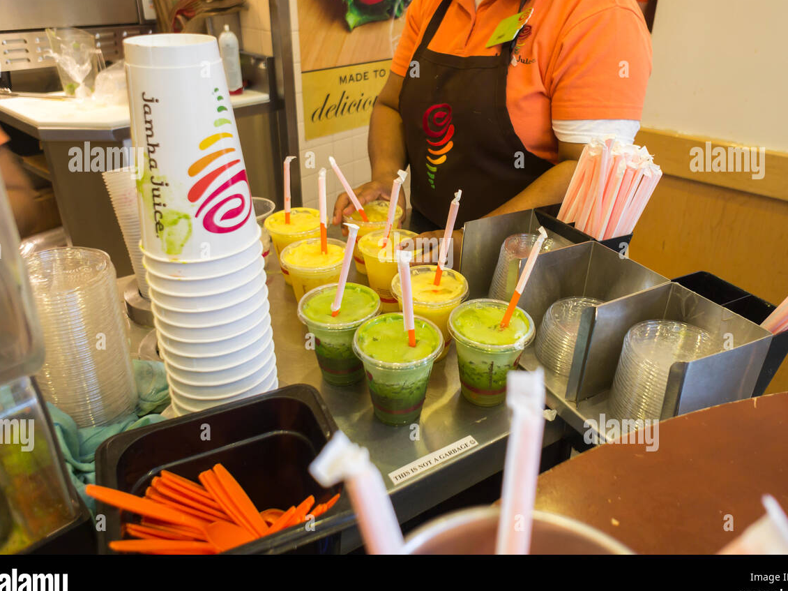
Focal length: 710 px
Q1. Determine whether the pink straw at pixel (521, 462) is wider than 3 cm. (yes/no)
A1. No.

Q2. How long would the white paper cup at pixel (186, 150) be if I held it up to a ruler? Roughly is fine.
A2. 17 cm or so.

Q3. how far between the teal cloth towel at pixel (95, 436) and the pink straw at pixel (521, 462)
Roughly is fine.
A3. They're about 47 cm apart.

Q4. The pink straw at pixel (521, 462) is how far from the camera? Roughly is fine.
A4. About 27 cm from the camera.

